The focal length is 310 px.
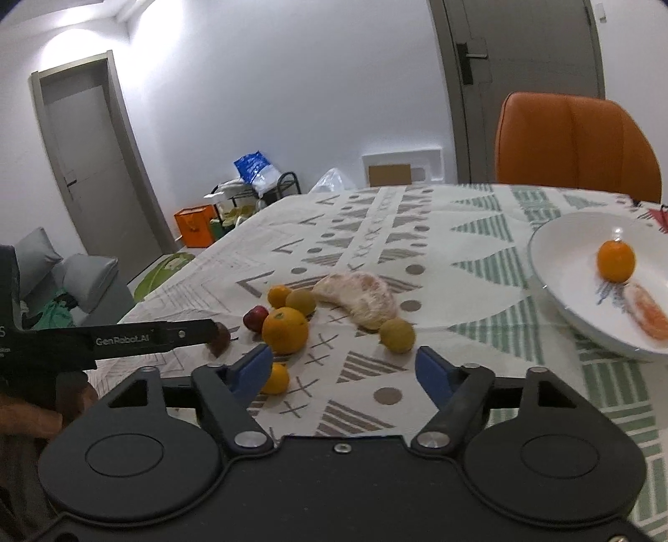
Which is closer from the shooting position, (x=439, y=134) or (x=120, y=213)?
(x=439, y=134)

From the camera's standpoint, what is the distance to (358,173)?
1.797 m

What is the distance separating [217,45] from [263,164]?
963mm

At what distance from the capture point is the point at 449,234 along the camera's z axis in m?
0.350

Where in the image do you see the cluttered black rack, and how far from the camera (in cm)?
(259,190), 183.6 cm

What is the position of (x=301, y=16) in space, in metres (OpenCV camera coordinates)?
(-0.241, -1.495, 1.320)

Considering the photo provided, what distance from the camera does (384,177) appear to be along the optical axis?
5.544 feet

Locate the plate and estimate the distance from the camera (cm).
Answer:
[555,267], 23.5 cm

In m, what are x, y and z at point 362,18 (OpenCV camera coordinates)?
(0.101, -1.373, 1.243)

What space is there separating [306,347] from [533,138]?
66.6 centimetres

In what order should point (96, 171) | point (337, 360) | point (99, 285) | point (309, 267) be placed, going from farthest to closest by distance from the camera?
point (96, 171) → point (99, 285) → point (309, 267) → point (337, 360)

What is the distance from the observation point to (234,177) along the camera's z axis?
213.6 centimetres

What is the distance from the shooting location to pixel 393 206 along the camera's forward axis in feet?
1.495

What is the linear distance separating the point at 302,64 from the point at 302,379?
1.849m

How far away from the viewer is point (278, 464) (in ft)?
0.163

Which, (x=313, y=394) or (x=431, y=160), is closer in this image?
(x=313, y=394)

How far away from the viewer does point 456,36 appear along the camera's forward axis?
1.139 metres

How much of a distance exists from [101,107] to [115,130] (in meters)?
0.267

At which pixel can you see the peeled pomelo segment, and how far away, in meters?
(361, 298), 0.271 meters

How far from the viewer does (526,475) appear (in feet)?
0.133
